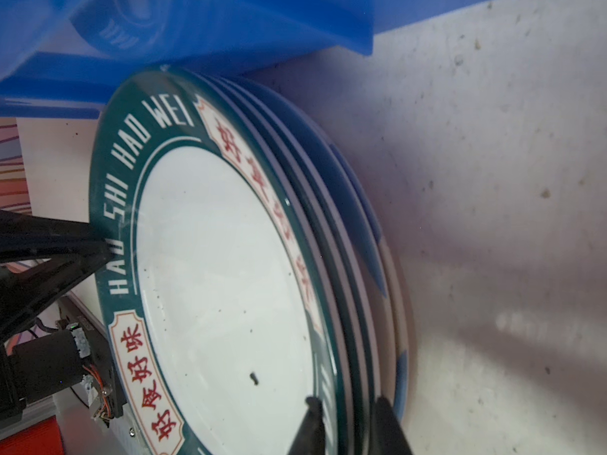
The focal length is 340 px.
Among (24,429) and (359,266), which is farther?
(24,429)

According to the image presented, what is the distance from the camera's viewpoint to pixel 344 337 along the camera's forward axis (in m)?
0.091

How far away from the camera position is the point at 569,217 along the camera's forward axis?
79 mm

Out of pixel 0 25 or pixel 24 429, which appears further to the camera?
pixel 24 429

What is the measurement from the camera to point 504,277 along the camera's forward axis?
0.094m

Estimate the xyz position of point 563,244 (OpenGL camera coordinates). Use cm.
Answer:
(7.0, -0.4, -8.1)

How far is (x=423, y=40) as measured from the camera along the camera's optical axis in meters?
0.097

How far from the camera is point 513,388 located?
98 millimetres

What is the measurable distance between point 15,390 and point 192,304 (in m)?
0.328

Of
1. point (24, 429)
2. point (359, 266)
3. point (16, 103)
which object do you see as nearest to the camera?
point (359, 266)

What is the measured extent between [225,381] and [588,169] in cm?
17.4

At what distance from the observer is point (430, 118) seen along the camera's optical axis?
0.328 feet

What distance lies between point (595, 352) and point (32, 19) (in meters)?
0.145

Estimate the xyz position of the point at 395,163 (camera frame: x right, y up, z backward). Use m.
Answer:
(0.032, 0.021, -0.112)

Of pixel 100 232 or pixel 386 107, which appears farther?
pixel 100 232

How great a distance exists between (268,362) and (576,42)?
0.147 meters

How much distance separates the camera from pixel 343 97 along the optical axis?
0.399ft

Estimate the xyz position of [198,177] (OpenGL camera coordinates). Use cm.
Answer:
(-4.5, 2.1, -15.5)

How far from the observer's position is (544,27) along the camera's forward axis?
0.246ft

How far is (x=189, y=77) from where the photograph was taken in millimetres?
113

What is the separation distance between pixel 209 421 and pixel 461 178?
17.5 cm

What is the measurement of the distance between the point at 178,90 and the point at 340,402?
0.106m

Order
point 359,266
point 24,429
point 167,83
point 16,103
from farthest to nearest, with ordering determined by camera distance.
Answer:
1. point 24,429
2. point 16,103
3. point 167,83
4. point 359,266
